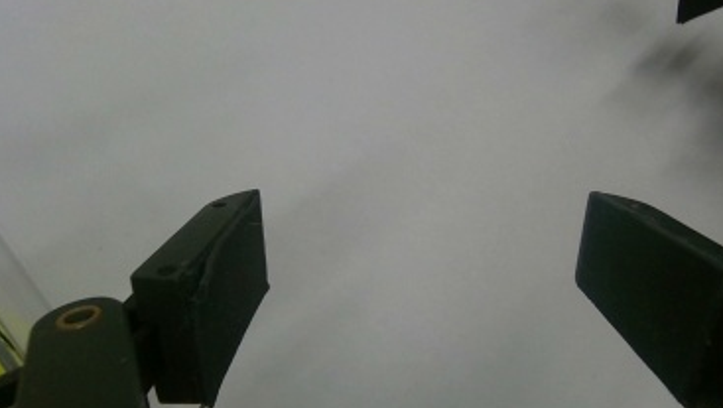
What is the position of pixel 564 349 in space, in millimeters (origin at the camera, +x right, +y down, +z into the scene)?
(94, 68, 193)

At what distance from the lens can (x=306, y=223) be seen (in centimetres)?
19.0

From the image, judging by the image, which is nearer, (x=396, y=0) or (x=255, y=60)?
(x=255, y=60)

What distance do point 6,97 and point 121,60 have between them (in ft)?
0.15

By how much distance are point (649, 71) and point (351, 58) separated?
0.23 metres

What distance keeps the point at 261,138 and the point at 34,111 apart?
0.09m

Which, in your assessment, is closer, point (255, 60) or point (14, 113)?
point (14, 113)

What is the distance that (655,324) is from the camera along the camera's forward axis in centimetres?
7.8

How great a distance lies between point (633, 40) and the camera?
0.32m

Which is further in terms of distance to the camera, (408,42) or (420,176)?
(408,42)

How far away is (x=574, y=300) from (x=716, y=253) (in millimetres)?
150

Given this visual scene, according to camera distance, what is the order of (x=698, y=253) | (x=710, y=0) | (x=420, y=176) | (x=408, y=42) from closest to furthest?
(x=698, y=253) < (x=420, y=176) < (x=408, y=42) < (x=710, y=0)

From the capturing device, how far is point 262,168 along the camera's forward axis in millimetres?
197

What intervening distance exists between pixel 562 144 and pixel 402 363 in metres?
0.17

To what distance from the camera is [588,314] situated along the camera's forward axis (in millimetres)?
204

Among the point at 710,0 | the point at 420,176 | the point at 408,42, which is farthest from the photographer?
the point at 710,0

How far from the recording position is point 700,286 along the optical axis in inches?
2.71

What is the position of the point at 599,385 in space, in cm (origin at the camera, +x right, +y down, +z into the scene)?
(10.9, 8.3, 18.9)

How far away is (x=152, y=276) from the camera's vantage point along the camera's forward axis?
6.8 centimetres

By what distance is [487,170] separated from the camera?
0.23 m

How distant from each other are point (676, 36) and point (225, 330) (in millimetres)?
415

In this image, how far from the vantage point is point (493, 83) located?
0.857 feet

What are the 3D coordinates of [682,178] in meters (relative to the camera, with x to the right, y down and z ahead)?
(0.208, -0.017, 0.266)
